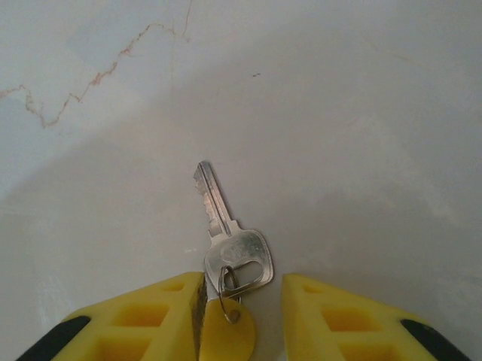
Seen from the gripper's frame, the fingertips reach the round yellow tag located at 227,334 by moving one centimetre left, two centimetres down and zero centimetres back.
